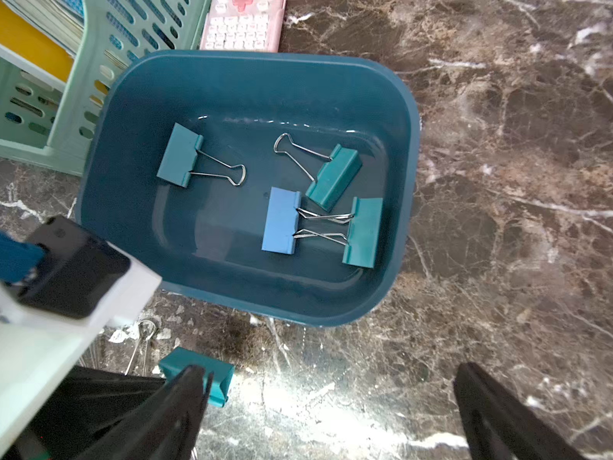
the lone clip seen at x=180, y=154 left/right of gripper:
Left
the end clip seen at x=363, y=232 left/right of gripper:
Right
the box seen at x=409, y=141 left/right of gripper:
Right
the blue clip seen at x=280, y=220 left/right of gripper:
Left
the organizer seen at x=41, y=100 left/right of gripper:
Left
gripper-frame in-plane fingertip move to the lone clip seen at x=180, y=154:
Left: 14 centimetres, up: 4 centimetres
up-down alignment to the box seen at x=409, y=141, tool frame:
Up: 6 centimetres
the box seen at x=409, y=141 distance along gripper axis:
11 centimetres
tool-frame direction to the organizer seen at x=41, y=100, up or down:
Up
